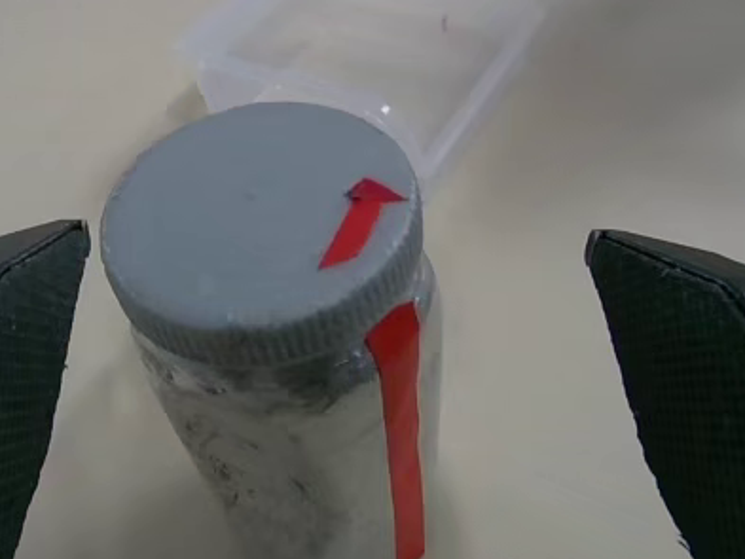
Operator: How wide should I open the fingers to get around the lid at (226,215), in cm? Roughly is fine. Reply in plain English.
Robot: It's about 5cm across.
